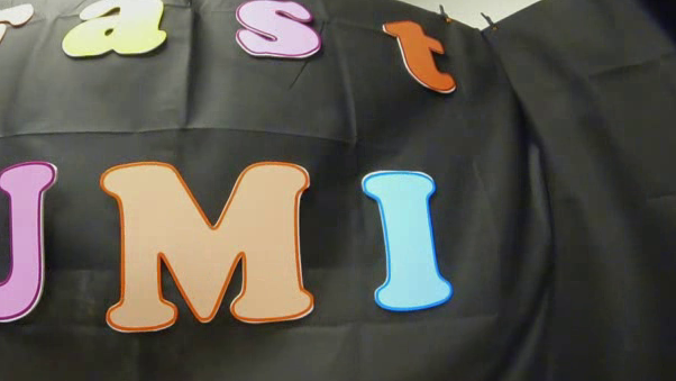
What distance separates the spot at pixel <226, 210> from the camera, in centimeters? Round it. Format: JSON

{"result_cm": 60}

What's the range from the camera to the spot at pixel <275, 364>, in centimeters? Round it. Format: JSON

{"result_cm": 55}

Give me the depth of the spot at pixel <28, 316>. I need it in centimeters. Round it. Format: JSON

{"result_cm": 40}

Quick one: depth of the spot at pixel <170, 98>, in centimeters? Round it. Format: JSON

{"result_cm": 63}

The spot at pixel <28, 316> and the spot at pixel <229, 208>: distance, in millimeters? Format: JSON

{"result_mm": 425}

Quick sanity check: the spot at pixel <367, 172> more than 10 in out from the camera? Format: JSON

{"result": true}

